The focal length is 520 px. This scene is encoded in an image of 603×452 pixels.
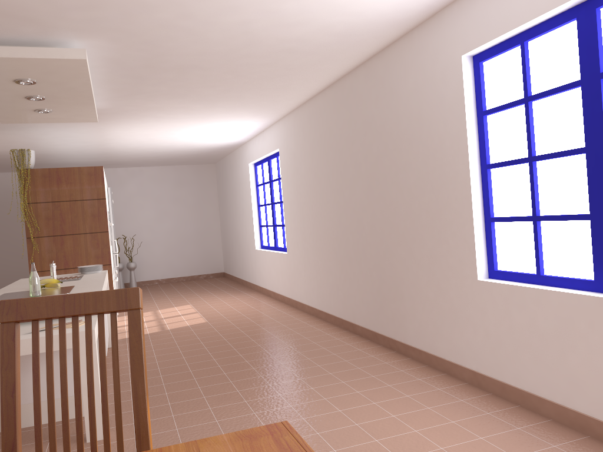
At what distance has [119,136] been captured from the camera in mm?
7189

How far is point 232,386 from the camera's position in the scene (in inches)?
150

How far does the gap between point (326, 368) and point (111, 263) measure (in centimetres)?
343

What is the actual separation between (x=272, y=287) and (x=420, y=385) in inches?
179

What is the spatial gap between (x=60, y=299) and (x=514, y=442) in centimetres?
228

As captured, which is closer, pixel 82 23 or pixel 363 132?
pixel 82 23

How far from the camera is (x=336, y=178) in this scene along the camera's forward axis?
5.32 meters

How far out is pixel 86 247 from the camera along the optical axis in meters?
6.26

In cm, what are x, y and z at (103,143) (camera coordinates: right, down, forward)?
(-290, -121, 766)

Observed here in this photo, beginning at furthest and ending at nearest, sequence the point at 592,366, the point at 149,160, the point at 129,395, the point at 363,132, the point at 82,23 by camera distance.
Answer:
the point at 149,160 > the point at 363,132 > the point at 129,395 > the point at 82,23 > the point at 592,366

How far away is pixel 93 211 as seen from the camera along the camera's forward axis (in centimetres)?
629

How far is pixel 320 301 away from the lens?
6.04m

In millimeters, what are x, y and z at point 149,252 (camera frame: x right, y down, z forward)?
(-3203, 554, 11031)

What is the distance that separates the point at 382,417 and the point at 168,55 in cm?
296

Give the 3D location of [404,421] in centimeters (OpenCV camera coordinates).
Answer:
(58, 111, 297)

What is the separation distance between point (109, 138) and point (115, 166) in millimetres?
3376

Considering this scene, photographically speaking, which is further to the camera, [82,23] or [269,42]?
[269,42]

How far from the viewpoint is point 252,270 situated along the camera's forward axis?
357 inches

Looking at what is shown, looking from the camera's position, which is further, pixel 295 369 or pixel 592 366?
pixel 295 369

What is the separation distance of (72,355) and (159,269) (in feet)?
25.7

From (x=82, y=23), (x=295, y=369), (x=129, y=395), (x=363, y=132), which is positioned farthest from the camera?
(x=363, y=132)

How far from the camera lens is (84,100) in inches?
180

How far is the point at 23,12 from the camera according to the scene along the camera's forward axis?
300 centimetres
